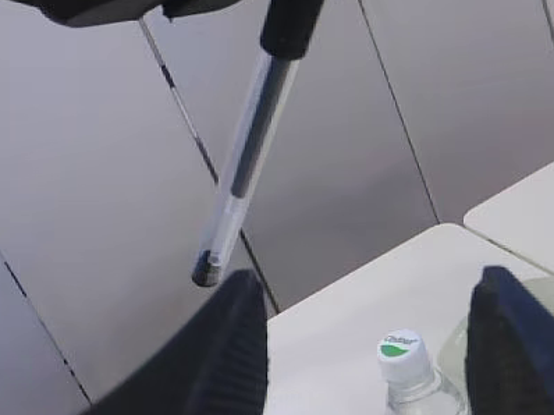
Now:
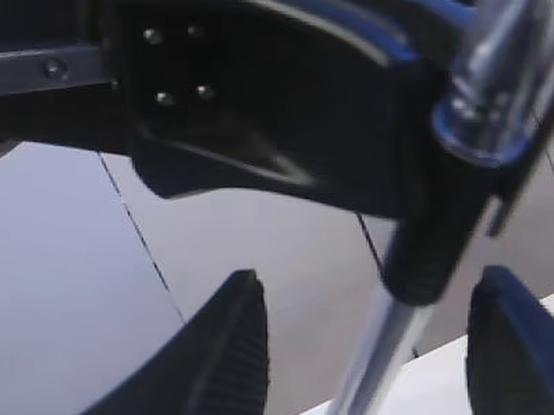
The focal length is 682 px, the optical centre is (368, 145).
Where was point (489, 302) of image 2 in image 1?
on the gripper
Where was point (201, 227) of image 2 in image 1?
[48, 212]
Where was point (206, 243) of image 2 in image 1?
[55, 227]
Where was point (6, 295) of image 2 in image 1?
out of view
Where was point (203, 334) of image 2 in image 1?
on the gripper
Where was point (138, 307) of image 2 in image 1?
out of view
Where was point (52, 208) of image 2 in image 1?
out of view
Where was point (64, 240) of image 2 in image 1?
out of view
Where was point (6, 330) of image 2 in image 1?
out of view
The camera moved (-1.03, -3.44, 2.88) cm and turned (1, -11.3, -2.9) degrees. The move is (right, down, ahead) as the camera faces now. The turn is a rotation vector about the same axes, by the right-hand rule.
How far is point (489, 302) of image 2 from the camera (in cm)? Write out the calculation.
Same point in image 1: it moves with the camera, so can't triangulate
Estimated depth ≈ 10.2 cm
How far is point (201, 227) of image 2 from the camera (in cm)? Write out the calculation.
Same point in image 1: (48, 212)
Lens distortion: small
Corrected for the turn = (48, 212) rotated by (-1, 11.3, 2.9) degrees = (197, 207)
Disparity in y = 207 - 227 = -20 px
Pixels from centre = 207 - 145 = 62 px
Depth = (focal length × move down - pixels from centre × move ahead) / disparity = (682 × (-3.44) - 62 × 2.88) / (-20) = (-2346.08 - 178.56) / (-20) = -2524.64 / (-20) = 126.2 cm
